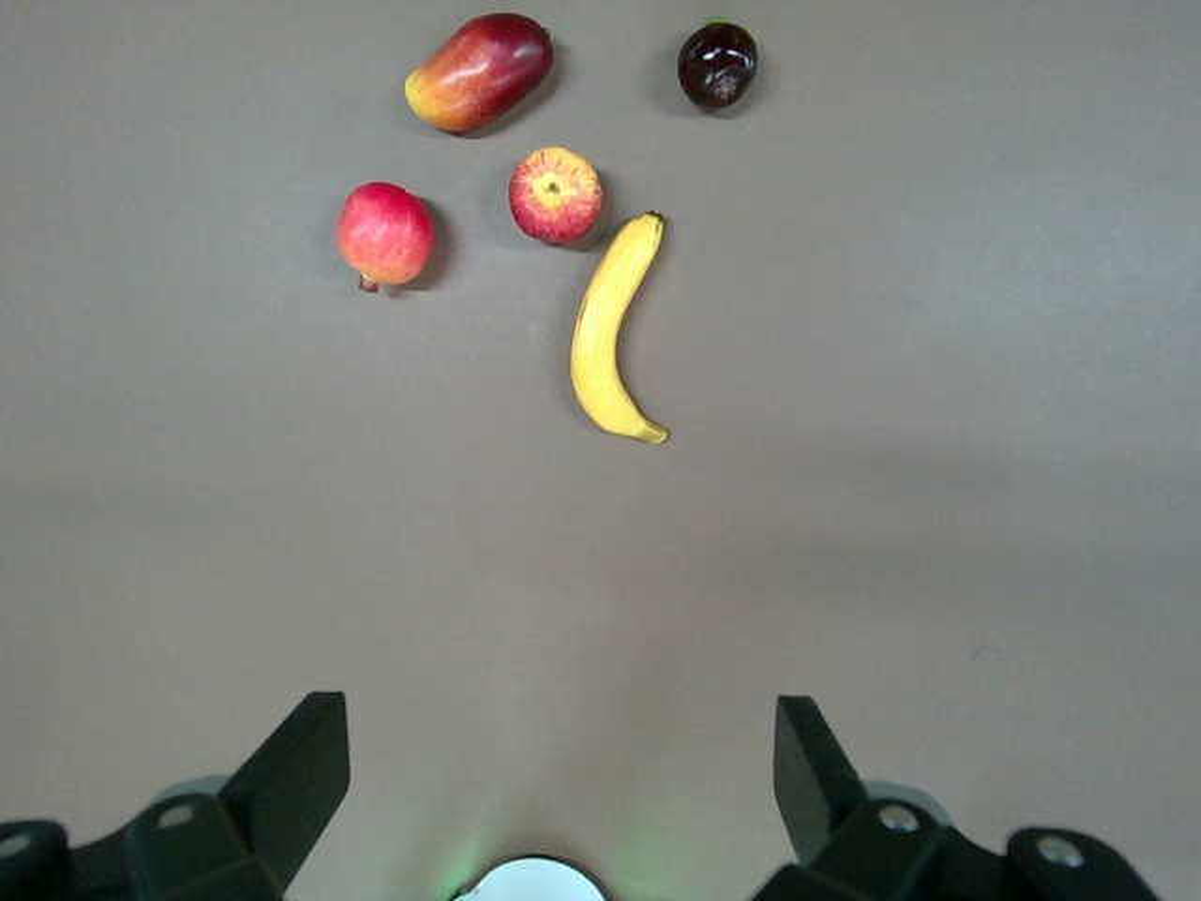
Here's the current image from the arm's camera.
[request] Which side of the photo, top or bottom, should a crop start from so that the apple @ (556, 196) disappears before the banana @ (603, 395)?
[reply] top
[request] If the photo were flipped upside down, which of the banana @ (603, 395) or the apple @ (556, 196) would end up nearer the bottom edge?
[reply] the apple
